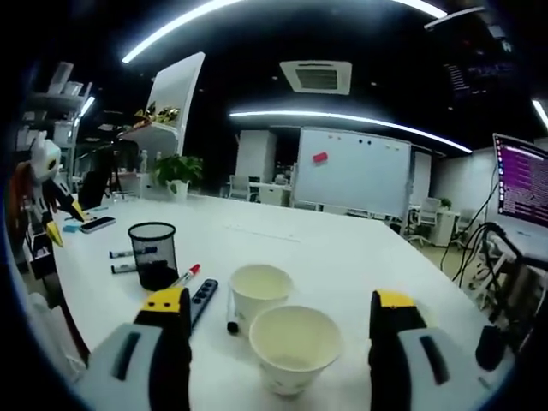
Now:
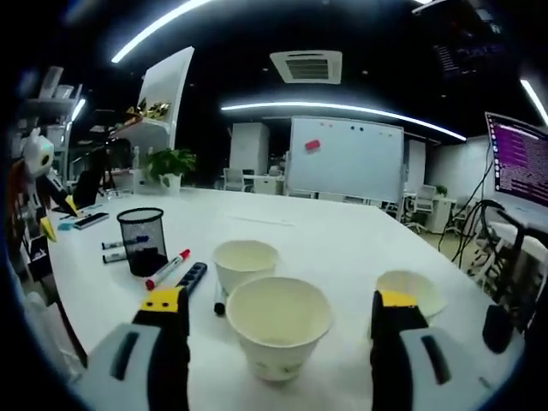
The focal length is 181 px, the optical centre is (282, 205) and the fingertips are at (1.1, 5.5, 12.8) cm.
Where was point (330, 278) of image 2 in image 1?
[336, 299]
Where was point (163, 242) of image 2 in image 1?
[175, 258]
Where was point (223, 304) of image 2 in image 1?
[236, 324]
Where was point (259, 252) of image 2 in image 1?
[273, 277]
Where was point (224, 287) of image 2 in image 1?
[240, 311]
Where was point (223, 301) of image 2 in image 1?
[236, 321]
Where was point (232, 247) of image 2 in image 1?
[247, 271]
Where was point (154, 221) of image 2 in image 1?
[166, 239]
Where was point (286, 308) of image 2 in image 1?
[299, 333]
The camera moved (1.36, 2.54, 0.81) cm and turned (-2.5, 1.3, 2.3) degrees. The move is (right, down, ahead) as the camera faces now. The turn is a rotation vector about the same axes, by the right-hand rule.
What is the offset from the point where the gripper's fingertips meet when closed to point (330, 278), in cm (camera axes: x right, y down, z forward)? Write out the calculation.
Match in image 1: (336, 299)
Lens distortion: too large to triangulate
Estimated depth ≈ 28.0 cm
Right of the camera ≈ 8.2 cm
Down from the camera ≈ 12.3 cm
Offset = (right, down, depth) − fingertips = (8.2, 12.3, 28.0) − (1.1, 5.5, 12.8) = (7.1, 6.8, 15.2) cm
Is that point where the fingertips would close? no
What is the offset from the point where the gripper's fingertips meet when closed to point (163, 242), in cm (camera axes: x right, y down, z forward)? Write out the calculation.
Match in image 1: (175, 258)
Lens distortion: too large to triangulate
Estimated depth ≈ 25.7 cm
Right of the camera ≈ -20.3 cm
Down from the camera ≈ 6.3 cm
Offset = (right, down, depth) − fingertips = (-20.3, 6.3, 25.7) − (1.1, 5.5, 12.8) = (-21.4, 0.8, 12.9) cm
Is that point where the fingertips would close? no
